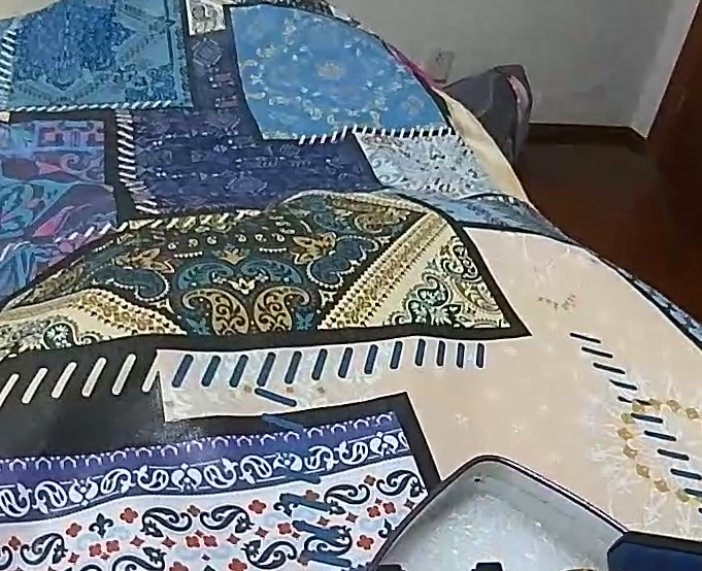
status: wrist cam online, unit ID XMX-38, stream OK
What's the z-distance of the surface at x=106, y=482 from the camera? 6.7 inches
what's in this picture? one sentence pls A patchwork-print fabric with paisley and floral patterns is spread over a large surface, with a pale, dark-rimmed object at the bottom edge.
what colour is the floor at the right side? The floor is dark reddish-brown.
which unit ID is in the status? XMX-38
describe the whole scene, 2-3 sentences A big patterned cover, which looks like a bedspread, fills most of the view with blocks of different prints and printed stitch-like dashes. Behind it there's a plain pale wall with a dark baseboard and a patch of shiny floor. A light, dark-edged object pokes in at the bottom, partly cut off.
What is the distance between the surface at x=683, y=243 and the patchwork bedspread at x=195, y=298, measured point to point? 70.5 inches
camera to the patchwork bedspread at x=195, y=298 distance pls 9.1 inches
